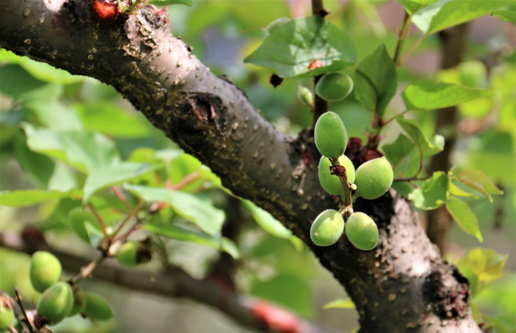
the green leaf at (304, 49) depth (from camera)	51 centimeters
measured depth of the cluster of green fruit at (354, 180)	45 centimeters
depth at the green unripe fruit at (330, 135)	41 centimeters
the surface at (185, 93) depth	48 centimeters
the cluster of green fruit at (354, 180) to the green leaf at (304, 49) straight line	11 centimeters
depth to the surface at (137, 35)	46 centimeters
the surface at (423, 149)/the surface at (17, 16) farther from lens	The surface at (423, 149)
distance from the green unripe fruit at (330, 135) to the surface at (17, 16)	19 centimeters
